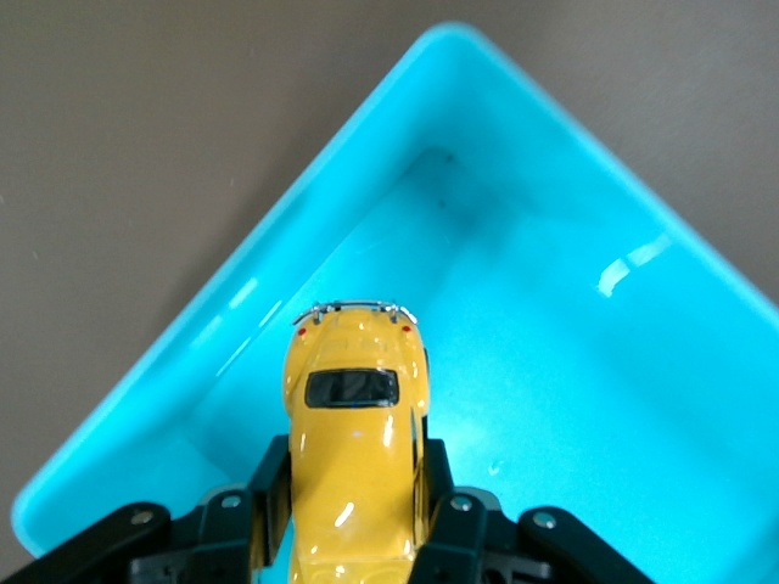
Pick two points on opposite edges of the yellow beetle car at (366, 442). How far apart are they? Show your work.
Actual size ≈ 4.0 cm
Opposite edges: (290, 442), (424, 442)
Size in the image = 424 - 290 = 134 px
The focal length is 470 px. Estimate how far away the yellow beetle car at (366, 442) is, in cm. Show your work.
Distance from the camera = focal length * actual size / size in the image = 470 * 4.0 / 134 = 14.0 cm
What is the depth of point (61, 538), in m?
0.159
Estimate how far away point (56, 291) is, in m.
0.271
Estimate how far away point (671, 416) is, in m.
0.258
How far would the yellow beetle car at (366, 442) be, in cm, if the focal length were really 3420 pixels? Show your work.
Distance from the camera = focal length * actual size / size in the image = 3420 * 4.0 / 134 = 102.1 cm
